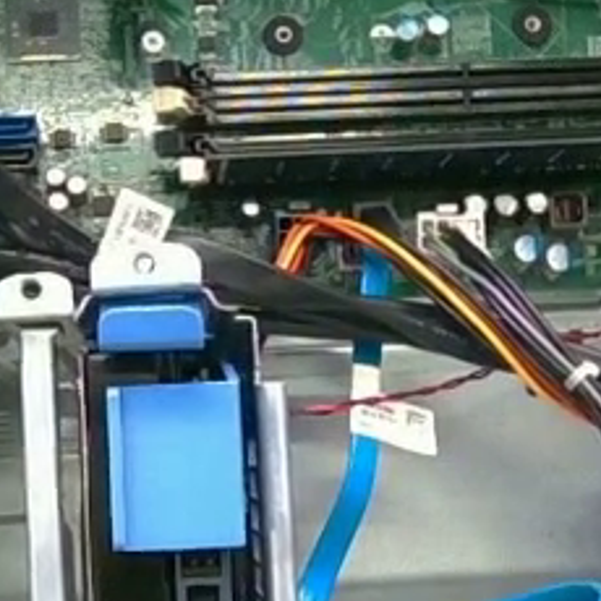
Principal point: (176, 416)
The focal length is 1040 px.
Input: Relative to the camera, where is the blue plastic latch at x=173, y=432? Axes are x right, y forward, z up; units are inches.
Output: (0.0, 6.4, -0.1)
